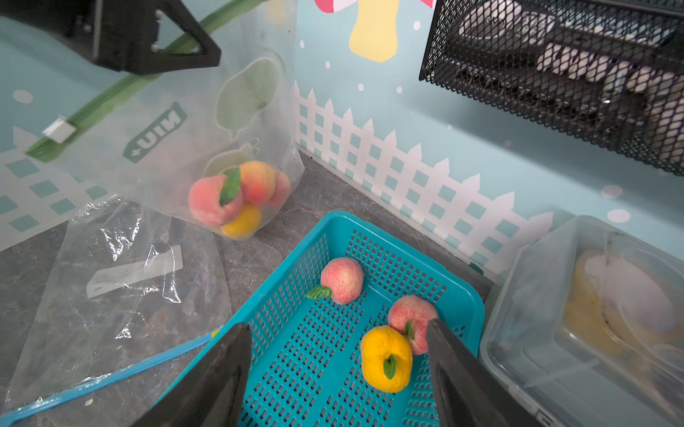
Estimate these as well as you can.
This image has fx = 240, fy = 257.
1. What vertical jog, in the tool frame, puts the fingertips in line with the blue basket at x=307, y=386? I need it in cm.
Move 27.7 cm down.
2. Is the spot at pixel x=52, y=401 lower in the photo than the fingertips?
Yes.
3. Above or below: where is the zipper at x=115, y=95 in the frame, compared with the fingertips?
In the frame, the zipper at x=115, y=95 is above the fingertips.
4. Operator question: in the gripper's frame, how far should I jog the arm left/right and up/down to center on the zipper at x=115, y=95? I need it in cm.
Move the gripper 17.5 cm left and 7.7 cm up.
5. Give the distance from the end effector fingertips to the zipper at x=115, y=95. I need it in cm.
That's about 23.6 cm.
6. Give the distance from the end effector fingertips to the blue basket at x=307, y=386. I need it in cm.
That's about 31.1 cm.
